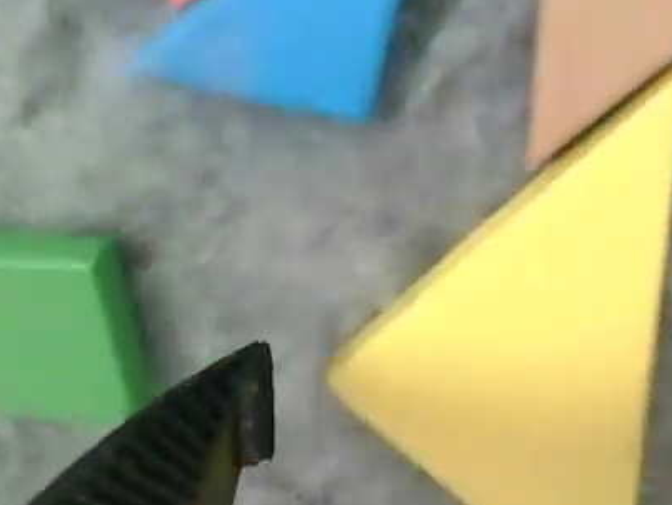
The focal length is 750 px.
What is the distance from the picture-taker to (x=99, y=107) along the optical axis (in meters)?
0.12

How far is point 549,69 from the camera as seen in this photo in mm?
91

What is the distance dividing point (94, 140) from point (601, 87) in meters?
0.08

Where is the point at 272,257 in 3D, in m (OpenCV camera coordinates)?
(-0.010, 0.001, 0.123)

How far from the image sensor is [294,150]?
0.372 feet

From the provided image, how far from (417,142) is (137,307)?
0.06 metres

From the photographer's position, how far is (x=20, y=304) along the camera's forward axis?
0.13 meters

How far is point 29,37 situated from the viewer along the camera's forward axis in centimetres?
11.3

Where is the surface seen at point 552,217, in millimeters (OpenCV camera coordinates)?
(29, -5, 102)

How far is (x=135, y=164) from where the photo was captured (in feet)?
0.39

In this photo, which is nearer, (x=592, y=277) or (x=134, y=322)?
(x=592, y=277)

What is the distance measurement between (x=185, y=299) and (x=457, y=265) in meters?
0.05

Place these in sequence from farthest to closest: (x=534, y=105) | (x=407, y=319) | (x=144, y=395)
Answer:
(x=144, y=395), (x=407, y=319), (x=534, y=105)

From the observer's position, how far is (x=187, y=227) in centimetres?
12.4

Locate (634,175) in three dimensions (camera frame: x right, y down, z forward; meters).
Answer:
(0.038, -0.010, 0.097)

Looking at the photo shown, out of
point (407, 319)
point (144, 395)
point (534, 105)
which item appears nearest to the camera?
point (534, 105)

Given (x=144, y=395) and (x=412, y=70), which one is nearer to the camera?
(x=412, y=70)

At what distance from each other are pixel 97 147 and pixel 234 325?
0.04m

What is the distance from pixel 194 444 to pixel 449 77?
0.06 meters

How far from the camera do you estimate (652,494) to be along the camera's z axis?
13.1 centimetres

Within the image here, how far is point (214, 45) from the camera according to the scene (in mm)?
99

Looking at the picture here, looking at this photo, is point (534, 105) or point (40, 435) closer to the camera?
point (534, 105)

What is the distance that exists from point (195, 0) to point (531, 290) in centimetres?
6.1
